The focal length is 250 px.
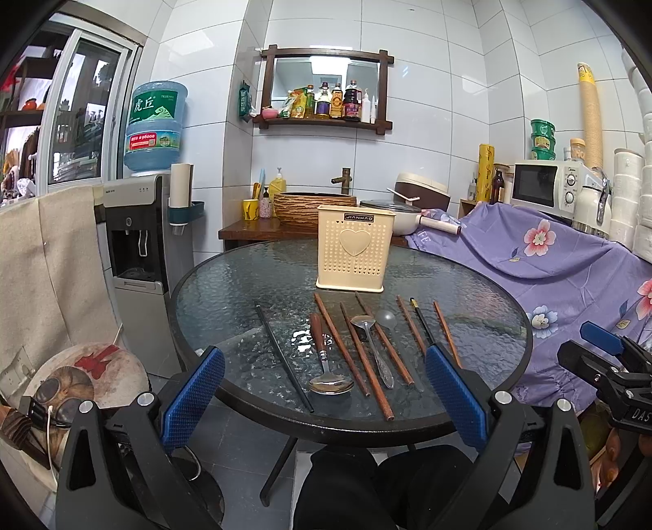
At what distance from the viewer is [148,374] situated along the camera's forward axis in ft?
3.275

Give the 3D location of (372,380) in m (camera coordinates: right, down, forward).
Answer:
(0.050, 0.116, 0.251)

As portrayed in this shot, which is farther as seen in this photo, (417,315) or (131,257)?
(131,257)

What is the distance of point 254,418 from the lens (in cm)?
21.4

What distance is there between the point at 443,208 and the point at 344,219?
3.196 ft

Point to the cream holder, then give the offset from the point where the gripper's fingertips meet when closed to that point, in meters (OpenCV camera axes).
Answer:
(353, 248), offset (0.051, -0.083, 0.329)

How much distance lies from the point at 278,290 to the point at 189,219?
2.035 feet

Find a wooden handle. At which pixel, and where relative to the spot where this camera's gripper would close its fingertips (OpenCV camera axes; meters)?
[317,332], offset (-0.011, 0.043, 0.200)

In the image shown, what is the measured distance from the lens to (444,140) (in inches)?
49.19

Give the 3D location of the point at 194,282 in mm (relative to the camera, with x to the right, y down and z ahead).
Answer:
(-278, 17, 481)

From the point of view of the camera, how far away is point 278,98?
1188 millimetres

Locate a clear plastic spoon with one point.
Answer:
[386,318]

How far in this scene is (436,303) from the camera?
1.444 ft

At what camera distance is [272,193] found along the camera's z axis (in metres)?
1.303

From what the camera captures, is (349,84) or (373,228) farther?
(349,84)

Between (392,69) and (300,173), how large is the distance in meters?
0.895

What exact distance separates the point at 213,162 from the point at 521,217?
1378 millimetres

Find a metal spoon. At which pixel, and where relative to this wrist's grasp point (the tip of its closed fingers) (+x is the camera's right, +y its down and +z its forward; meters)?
(373, 345), offset (0.063, 0.059, 0.183)

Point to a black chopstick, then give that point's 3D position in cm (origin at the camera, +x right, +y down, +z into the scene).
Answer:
(280, 352), at (-5.6, 9.7, 29.9)

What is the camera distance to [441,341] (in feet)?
1.098

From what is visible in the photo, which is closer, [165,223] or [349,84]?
[165,223]

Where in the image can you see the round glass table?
(228, 285)

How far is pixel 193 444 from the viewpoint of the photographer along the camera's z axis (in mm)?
718
